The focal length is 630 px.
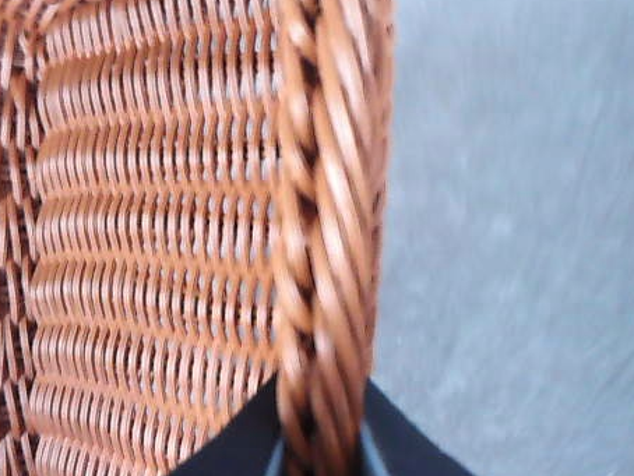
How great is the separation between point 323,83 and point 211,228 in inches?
3.83

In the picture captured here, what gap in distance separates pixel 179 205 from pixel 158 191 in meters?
0.011

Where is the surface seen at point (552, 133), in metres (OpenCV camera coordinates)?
(0.128, -0.057, 0.343)

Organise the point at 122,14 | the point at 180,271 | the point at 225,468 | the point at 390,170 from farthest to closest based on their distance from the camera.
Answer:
the point at 390,170, the point at 122,14, the point at 180,271, the point at 225,468

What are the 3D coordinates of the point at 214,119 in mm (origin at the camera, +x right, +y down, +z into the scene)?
(-30, -35, 188)

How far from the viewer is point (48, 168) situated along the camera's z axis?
23.0cm

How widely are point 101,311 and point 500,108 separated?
9.67 inches

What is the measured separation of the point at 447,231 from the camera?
34.3 centimetres

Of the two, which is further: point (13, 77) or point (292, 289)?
point (13, 77)

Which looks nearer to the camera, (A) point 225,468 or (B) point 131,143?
(A) point 225,468

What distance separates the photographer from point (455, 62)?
368mm

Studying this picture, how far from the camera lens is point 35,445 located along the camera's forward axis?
230mm

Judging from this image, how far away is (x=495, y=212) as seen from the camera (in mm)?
339

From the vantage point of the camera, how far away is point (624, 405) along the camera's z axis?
0.300 m

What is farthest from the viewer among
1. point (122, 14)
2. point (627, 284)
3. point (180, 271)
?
point (627, 284)

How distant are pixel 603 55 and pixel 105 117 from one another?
270 mm

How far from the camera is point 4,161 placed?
230mm

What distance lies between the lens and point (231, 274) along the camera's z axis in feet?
0.584

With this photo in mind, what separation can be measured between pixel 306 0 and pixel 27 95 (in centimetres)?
17.4

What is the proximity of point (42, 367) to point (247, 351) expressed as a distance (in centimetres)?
9.9

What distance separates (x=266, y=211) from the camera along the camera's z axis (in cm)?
17.4

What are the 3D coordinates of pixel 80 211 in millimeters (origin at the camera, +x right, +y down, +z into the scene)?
(-81, -9, 219)

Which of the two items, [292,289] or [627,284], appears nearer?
[292,289]
